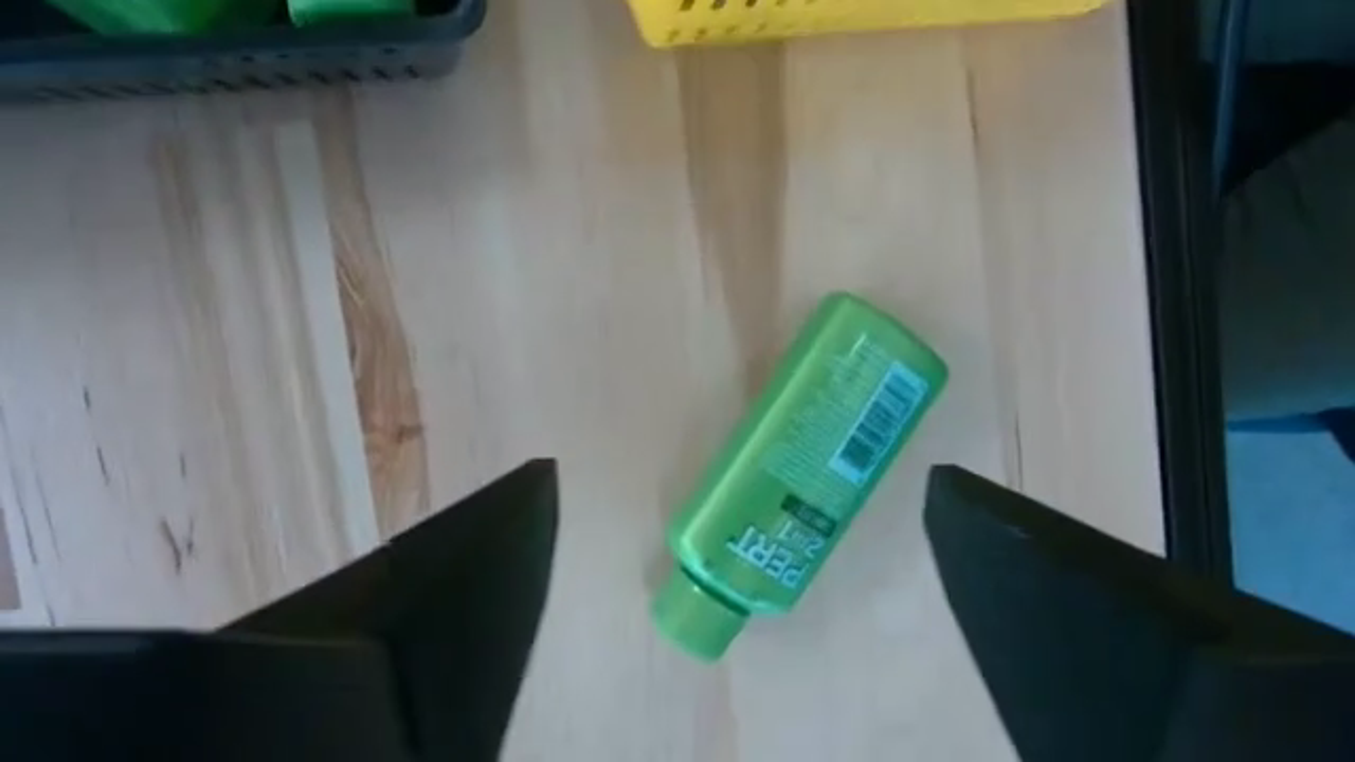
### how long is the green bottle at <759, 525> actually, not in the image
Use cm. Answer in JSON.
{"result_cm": 10.4}

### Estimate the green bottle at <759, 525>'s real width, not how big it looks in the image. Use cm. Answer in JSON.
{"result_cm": 3.8}

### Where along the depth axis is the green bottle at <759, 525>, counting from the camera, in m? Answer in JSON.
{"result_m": 0.175}

